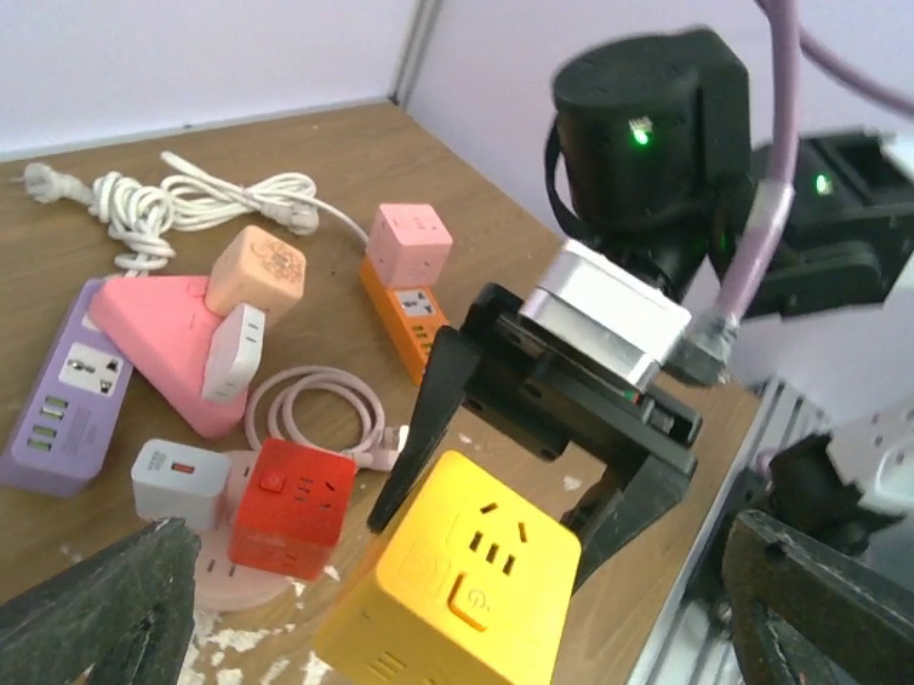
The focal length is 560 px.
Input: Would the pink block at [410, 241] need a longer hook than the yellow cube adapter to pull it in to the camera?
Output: Yes.
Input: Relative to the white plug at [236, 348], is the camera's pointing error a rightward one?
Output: Yes.
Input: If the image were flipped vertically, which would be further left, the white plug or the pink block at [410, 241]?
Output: The white plug.
